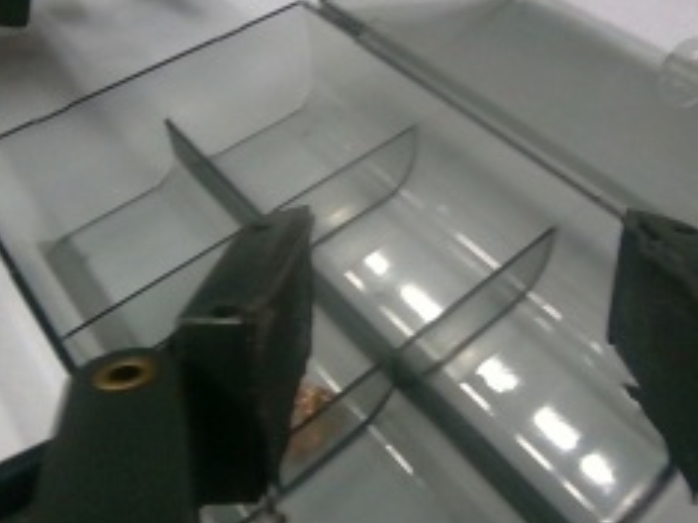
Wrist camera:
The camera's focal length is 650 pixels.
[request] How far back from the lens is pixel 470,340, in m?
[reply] 0.183 metres
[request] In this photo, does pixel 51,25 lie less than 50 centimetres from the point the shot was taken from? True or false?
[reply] True
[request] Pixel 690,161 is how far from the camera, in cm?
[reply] 22.3 centimetres
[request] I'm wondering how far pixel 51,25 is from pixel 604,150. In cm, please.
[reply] 25.6 centimetres
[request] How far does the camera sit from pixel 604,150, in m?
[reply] 0.230 metres
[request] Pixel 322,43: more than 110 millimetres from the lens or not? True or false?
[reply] True
